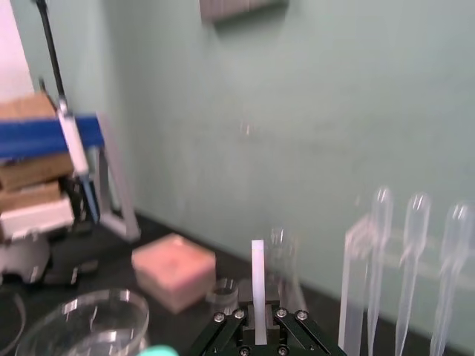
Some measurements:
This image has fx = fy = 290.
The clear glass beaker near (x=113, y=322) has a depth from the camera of 28.0 centimeters.
